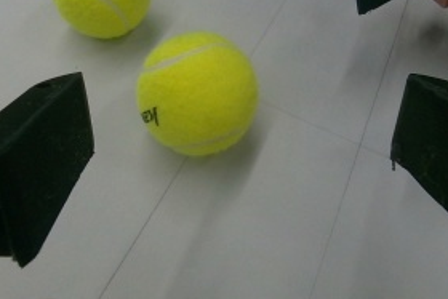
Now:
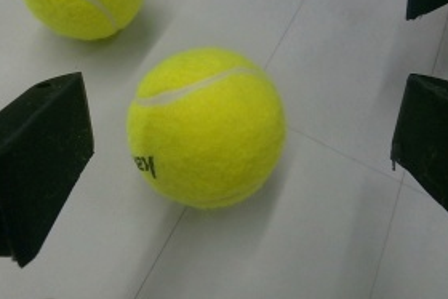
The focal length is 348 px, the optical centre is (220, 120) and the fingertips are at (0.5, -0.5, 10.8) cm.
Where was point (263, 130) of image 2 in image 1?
[237, 85]
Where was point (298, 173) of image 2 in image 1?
[274, 138]
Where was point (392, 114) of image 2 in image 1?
[353, 95]
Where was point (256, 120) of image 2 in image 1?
[232, 78]
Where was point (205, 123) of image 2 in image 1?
[194, 78]
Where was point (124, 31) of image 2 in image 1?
[134, 31]
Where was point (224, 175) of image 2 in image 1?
[209, 118]
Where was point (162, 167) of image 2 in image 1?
[163, 113]
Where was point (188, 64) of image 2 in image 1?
[182, 40]
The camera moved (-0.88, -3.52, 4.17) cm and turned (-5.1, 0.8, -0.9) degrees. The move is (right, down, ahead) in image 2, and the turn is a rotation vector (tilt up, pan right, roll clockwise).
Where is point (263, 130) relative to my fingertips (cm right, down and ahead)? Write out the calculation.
Same point in image 1: (237, 85)
Lens distortion: small
Without the rotation = (237, 85) rotated by (5.1, -0.8, 0.9) degrees = (233, 54)
Shift in y = 54 - 130 = -76 px
Pixels from centre = 54 - 120 = -66 px
Depth = (focal length * move down - pixels from centre * move ahead) / shift = (348 * (-3.52) - (-66) * 4.17) / (-76) = (-1224.96 - (-275.22)) / (-76) = -949.74 / (-76) = 12.5 cm
Right of the camera = (x - centre x) * depth / focal length = (263 - 220) * 12.5 / 348 = 1.5 cm
Down from the camera = (y - centre y) * depth / focal length = (130 - 120) * 12.5 / 348 = 0.4 cm
Offset = (right, down, depth) - fingertips = (1.5, 0.4, 12.5) - (0.5, -0.5, 10.8) = (1.0, 0.9, 1.7) cm
If I closed now, would that point be between the fingertips? maybe
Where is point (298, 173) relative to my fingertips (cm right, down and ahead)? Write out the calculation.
Same point in image 1: (274, 138)
Lens distortion: small
Without the rotation = (274, 138) rotated by (5.1, -0.8, 0.9) degrees = (269, 108)
Shift in y = 108 - 173 = -65 px
Pixels from centre = 108 - 120 = -12 px
Depth = (focal length * move down - pixels from centre * move ahead) / shift = (348 * (-3.52) - (-12) * 4.17) / (-65) = (-1224.96 - (-50.04)) / (-65) = -1174.92 / (-65) = 18.1 cm
Right of the camera = (x - centre x) * depth / focal length = (298 - 220) * 18.1 / 348 = 4.1 cm
Down from the camera = (y - centre y) * depth / focal length = (173 - 120) * 18.1 / 348 = 2.8 cm
Offset = (right, down, depth) - fingertips = (4.1, 2.8, 18.1) - (0.5, -0.5, 10.8) = (3.6, 3.3, 7.3) cm
If I closed now, would that point be between the fingertips? no
